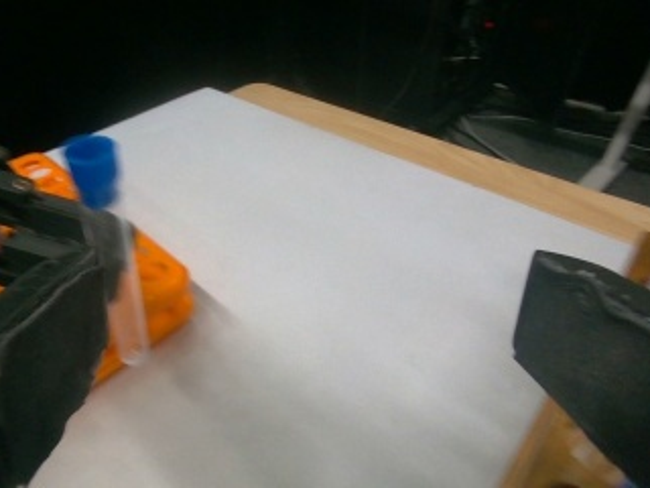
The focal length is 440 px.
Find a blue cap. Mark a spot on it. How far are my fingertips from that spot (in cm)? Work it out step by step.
Where the fingertips would meet: pixel (300, 269), depth ≈ 11.2 cm
Blue cap: pixel (90, 149), depth ≈ 13.4 cm
Ahead = object depth - fingertip depth = 13.4 - 11.2 = 2.2 cm
Right of the fingertips ≈ -6.2 cm
Down from the fingertips ≈ -3.5 cm
Distance = √(ahead² + right² + down²) = √(2.2² + (-6.2)² + (-3.5)²) = 7.5 cm
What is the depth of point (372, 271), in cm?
33.3
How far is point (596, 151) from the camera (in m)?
1.607
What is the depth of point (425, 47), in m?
1.404
